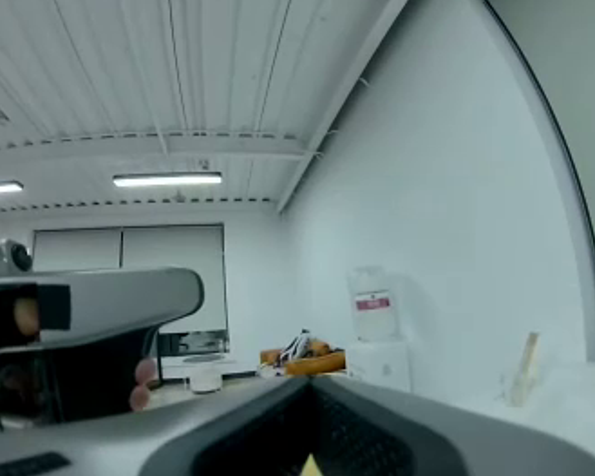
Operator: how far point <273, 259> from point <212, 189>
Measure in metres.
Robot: 1.47 m.
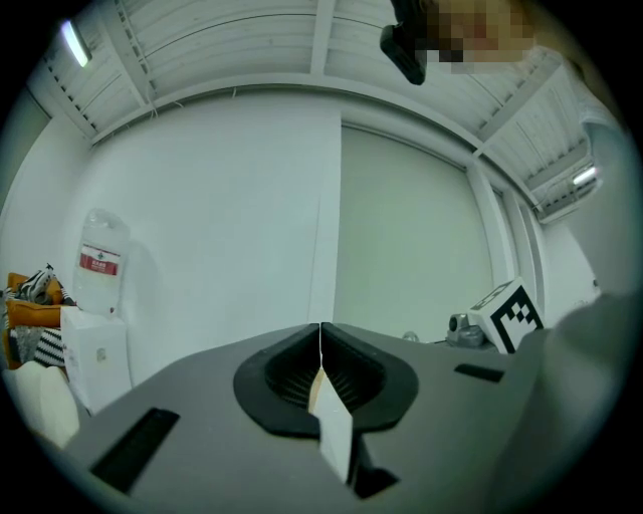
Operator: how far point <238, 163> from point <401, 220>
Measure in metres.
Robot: 0.99 m.
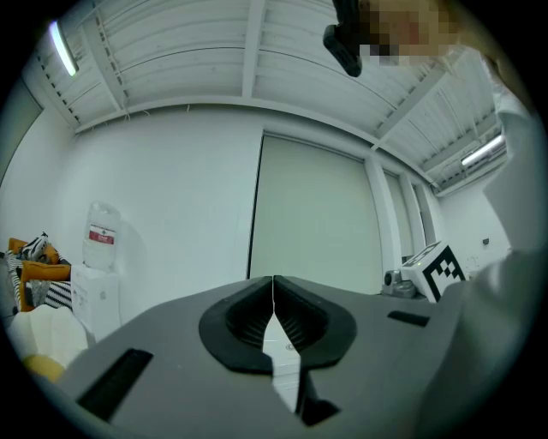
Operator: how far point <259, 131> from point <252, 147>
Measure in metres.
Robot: 0.26 m.
